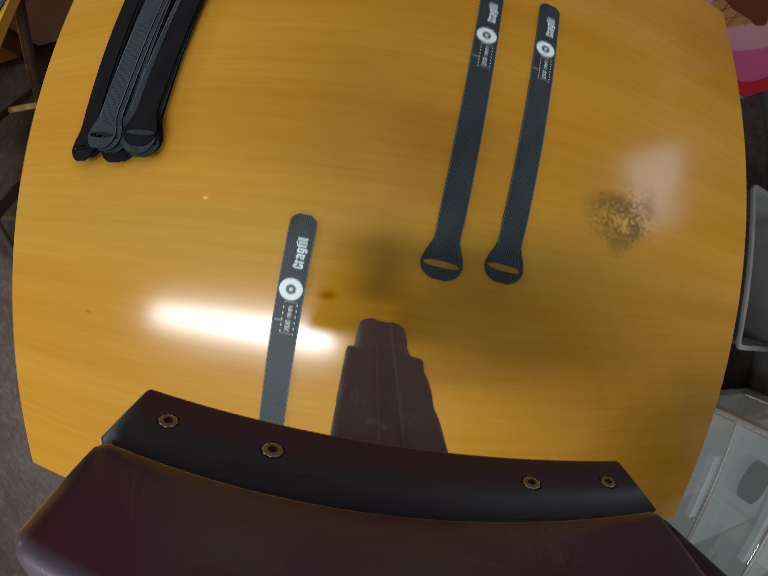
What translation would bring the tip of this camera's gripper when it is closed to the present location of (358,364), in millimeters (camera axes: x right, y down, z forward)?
(-6, -1, -55)

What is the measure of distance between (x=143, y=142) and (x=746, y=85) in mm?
941

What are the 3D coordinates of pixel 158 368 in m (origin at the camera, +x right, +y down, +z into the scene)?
(-0.144, 0.051, 0.213)

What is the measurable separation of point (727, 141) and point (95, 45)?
51.7 cm

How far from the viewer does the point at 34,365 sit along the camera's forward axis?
206 millimetres

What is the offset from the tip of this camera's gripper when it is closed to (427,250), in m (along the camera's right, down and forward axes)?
(0.027, -0.048, 0.032)

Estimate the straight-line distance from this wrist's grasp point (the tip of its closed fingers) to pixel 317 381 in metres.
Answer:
0.058

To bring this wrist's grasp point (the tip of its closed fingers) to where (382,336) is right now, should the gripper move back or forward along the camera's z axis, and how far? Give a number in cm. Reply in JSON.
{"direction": "back", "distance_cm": 2.3}

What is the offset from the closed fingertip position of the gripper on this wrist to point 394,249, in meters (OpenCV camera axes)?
(0.009, -0.048, 0.032)

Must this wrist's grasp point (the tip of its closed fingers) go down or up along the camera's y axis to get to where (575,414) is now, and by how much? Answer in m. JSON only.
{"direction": "down", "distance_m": 0.061}

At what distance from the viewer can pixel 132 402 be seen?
21.4 centimetres

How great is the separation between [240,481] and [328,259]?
168mm

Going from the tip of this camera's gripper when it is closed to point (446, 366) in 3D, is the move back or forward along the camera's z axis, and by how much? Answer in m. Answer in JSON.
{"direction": "forward", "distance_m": 0.040}

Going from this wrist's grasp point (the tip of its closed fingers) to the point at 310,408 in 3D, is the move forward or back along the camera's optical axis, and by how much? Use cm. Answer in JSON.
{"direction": "forward", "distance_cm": 3.8}

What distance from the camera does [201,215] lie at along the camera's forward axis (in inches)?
8.14

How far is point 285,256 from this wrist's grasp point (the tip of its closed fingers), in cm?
7.4

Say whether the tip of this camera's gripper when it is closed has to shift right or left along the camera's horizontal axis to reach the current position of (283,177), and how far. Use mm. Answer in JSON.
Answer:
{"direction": "left", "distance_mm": 54}

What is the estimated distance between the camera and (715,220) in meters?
0.229

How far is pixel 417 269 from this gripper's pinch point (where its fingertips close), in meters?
0.055

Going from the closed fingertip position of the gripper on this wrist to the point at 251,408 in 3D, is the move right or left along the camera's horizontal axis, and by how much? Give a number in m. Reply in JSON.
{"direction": "left", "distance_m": 0.078}
